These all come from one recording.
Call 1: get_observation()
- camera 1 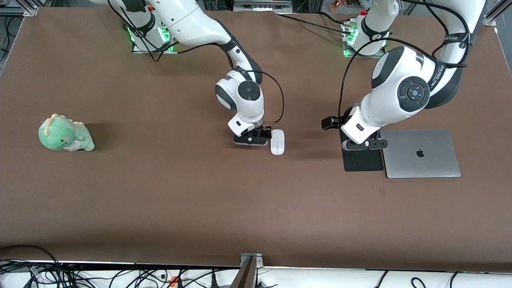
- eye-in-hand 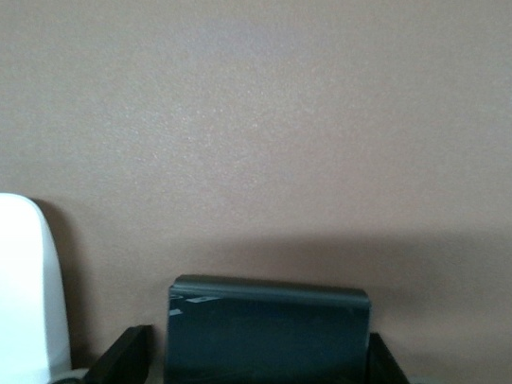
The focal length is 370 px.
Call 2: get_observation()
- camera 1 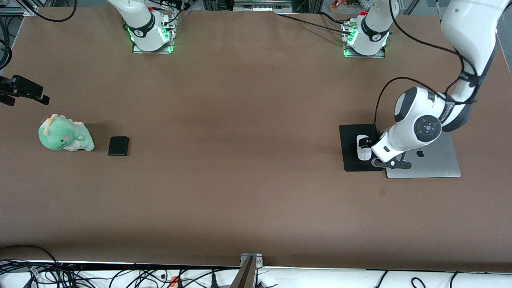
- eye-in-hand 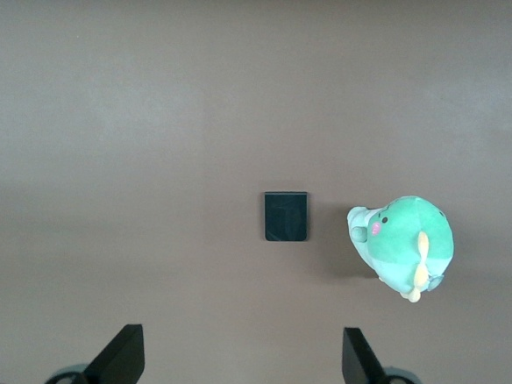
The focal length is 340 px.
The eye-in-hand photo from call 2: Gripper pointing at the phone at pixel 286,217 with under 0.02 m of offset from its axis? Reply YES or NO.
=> NO
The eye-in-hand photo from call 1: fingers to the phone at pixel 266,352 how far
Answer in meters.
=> 0.036 m
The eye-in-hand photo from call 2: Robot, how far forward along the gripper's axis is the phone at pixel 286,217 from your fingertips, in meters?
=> 0.419 m
